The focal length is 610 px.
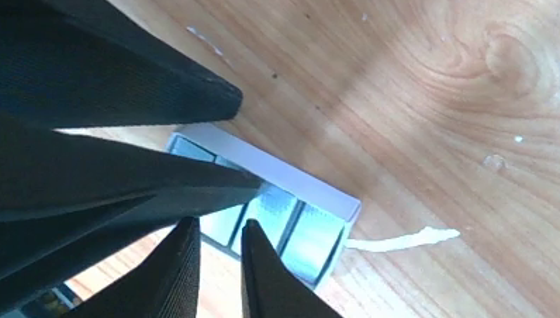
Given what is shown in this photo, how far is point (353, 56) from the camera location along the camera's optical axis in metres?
0.157

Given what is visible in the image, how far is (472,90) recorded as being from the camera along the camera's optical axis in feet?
0.492

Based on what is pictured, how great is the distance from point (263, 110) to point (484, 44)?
0.061 metres

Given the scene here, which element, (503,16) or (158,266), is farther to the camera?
(503,16)

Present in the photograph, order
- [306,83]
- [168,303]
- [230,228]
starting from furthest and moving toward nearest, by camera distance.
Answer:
[230,228] → [306,83] → [168,303]

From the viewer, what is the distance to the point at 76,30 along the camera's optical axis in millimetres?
119

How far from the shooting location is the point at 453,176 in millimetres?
159

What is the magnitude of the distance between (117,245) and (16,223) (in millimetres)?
35

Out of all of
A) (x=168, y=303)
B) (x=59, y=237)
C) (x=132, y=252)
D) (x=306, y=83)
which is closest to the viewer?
(x=168, y=303)

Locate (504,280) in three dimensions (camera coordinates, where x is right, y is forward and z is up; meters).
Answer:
(0.059, 0.164, -0.032)

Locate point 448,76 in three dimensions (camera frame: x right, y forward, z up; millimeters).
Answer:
(41, 151, 20)

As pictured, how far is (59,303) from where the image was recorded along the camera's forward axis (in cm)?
24.4

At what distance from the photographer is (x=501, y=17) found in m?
0.142

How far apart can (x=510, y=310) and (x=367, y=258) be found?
4.0 cm

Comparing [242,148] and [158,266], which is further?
[242,148]

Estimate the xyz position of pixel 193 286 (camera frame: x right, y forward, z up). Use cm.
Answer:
(-1.8, 12.4, -2.6)

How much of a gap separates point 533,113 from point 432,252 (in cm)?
4.6

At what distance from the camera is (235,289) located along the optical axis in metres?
0.199

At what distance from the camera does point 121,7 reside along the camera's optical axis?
177 mm

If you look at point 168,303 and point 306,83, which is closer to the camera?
point 168,303

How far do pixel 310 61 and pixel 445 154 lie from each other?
0.042 metres

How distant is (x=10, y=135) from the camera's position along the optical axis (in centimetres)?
9.0
